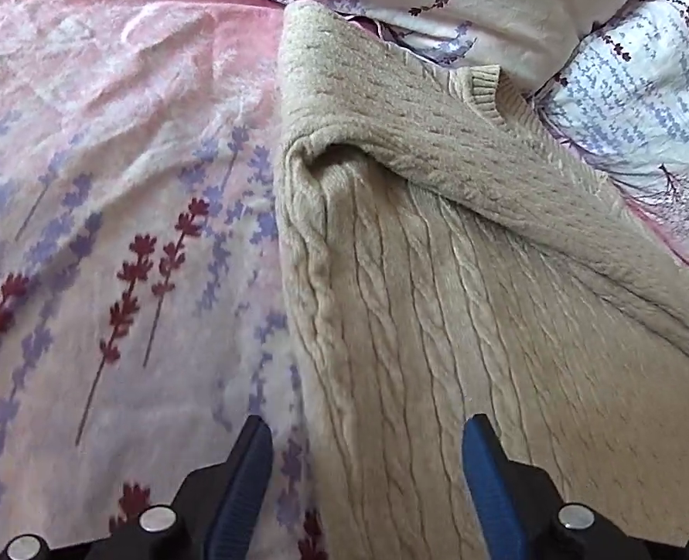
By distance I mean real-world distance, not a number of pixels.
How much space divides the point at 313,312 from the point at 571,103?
0.36 m

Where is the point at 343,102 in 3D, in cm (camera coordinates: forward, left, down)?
(20.4, 0.1, -8.0)

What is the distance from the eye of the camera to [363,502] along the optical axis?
4.55 inches

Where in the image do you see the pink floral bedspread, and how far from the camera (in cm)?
[10, 210], 11.6 cm

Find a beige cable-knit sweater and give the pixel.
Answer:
[497, 303]

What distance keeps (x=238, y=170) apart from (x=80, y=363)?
0.10m

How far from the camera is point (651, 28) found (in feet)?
1.05

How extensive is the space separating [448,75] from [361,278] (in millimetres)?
236

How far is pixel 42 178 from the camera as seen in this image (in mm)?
128

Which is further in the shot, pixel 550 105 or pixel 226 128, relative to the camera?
pixel 550 105

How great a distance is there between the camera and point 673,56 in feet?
1.06

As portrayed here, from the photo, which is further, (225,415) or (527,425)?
(527,425)

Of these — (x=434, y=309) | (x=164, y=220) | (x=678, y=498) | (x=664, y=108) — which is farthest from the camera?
(x=664, y=108)

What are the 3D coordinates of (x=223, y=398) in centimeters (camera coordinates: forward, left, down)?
(12.5, 3.4, 3.2)

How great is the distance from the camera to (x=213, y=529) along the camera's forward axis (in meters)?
0.07

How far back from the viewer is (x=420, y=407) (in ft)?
0.48

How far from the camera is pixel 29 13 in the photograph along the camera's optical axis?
0.17m

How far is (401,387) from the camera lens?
0.15 meters

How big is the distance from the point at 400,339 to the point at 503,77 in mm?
280
